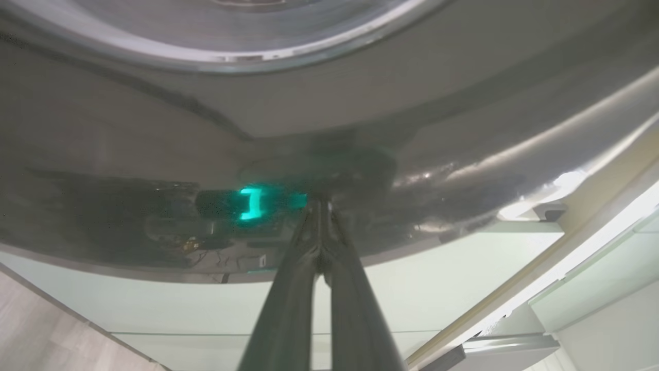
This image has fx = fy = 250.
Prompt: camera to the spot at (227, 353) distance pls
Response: About 71.4 centimetres from the camera.

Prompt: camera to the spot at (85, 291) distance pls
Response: About 44.0 centimetres from the camera.

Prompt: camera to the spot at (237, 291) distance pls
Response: About 42.3 centimetres from the camera.

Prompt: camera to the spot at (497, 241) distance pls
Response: About 34.0 centimetres from the camera.

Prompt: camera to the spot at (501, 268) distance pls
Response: About 40.2 centimetres from the camera.

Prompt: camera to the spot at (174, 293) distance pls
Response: About 43.3 centimetres from the camera.

